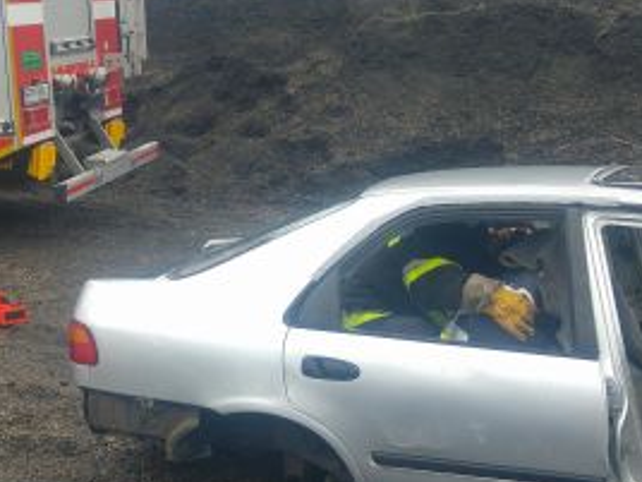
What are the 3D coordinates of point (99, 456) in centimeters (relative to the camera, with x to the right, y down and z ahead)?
(-87, 85, 468)

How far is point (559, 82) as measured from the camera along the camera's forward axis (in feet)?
36.8

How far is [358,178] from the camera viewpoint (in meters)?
10.6

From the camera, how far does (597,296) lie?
354cm

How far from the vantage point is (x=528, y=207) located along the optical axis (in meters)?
3.67

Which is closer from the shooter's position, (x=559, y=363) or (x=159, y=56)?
(x=559, y=363)

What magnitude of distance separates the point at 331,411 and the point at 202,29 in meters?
11.0

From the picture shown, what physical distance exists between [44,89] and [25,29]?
428 mm

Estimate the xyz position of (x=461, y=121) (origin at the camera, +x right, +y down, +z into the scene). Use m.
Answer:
(1.26, -1.09, 11.09)

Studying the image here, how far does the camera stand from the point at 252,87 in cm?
1275

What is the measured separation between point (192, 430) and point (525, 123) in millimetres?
7475

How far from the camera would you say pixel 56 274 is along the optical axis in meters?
7.84

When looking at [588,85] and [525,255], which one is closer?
[525,255]

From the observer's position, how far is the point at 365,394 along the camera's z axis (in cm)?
360

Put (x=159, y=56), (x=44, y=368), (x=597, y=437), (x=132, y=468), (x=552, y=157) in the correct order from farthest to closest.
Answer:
(x=159, y=56) > (x=552, y=157) > (x=44, y=368) > (x=132, y=468) > (x=597, y=437)

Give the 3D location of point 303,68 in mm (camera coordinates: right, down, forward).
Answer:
(-191, -1793, 12548)

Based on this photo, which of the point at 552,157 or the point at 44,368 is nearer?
the point at 44,368

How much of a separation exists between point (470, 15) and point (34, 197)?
4.65 metres

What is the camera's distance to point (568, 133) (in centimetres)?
1056

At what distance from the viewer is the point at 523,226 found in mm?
3969

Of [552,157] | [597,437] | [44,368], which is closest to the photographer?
[597,437]

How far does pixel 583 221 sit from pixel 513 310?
33 cm

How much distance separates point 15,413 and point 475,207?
248 cm
